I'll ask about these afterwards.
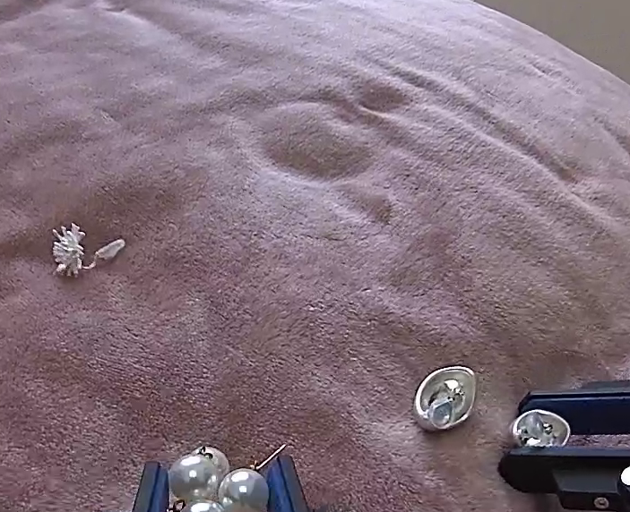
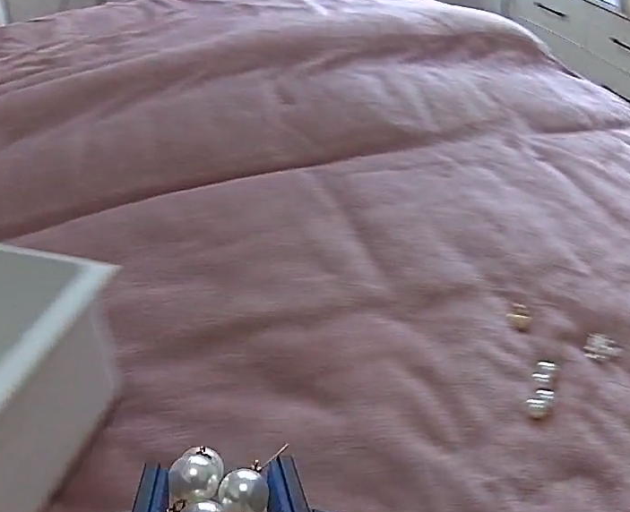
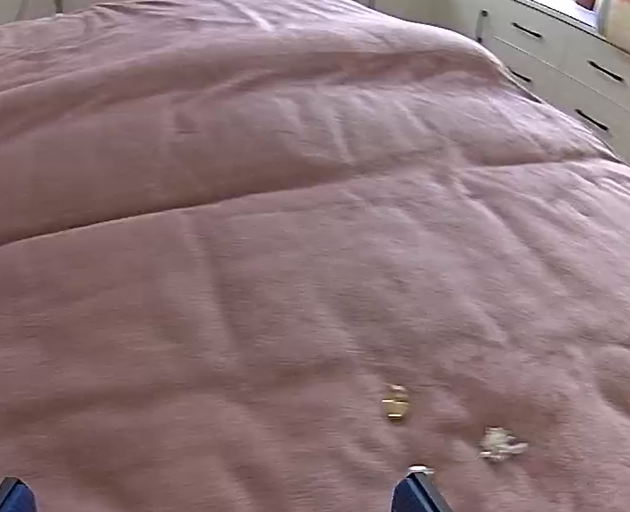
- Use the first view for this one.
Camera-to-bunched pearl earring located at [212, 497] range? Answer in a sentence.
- The bunched pearl earring located at [212, 497] has a depth from the camera of 10.8cm.
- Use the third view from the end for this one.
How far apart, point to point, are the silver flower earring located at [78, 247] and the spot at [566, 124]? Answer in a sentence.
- The distance from the silver flower earring located at [78, 247] to the spot at [566, 124] is 30.7cm.
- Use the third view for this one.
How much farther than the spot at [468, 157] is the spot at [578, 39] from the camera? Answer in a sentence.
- Subtracting the depth of the spot at [468, 157] from that of the spot at [578, 39] gives 93.6cm.
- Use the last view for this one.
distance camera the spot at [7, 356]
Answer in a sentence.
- The image puts the spot at [7, 356] at a depth of 30.5cm.
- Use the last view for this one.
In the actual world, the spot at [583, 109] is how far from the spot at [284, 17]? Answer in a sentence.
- Going straight from the spot at [583, 109] to the spot at [284, 17] covers 108.5cm.
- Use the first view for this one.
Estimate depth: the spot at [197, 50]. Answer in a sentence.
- The depth at the spot at [197, 50] is 33.9cm.
